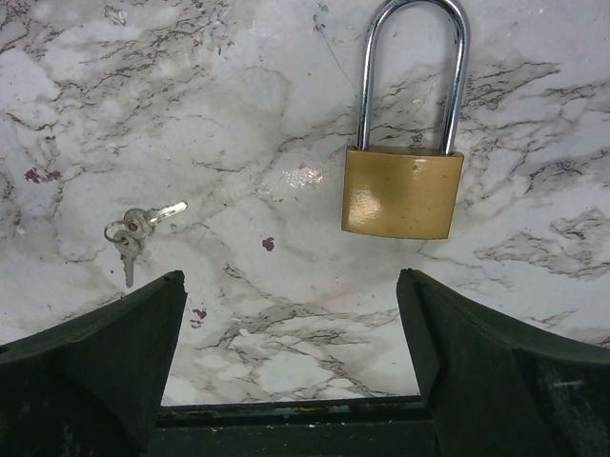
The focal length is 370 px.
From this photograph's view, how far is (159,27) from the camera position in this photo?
0.181 meters

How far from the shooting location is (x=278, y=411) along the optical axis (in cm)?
30.2

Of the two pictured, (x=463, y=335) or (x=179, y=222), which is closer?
(x=463, y=335)

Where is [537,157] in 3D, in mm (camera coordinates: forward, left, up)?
(186, -115, 37)

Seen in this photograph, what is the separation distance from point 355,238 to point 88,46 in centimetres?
17.4

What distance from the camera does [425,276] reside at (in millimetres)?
137

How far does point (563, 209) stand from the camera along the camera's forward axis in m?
0.196

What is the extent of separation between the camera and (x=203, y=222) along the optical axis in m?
0.228

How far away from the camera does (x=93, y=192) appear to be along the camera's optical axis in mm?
228

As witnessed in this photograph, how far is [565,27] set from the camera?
160 mm

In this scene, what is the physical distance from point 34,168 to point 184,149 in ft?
0.328

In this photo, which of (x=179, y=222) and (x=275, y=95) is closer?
(x=275, y=95)

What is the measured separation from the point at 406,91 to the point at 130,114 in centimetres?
14.7

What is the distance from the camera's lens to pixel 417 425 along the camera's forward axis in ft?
0.943

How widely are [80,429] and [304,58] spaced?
0.550 feet

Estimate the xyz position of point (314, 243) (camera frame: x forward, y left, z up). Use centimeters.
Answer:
(22.5, -0.4, -0.7)

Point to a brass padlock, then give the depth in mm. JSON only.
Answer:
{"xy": [402, 195], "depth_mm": 188}

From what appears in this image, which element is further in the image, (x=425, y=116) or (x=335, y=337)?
(x=335, y=337)
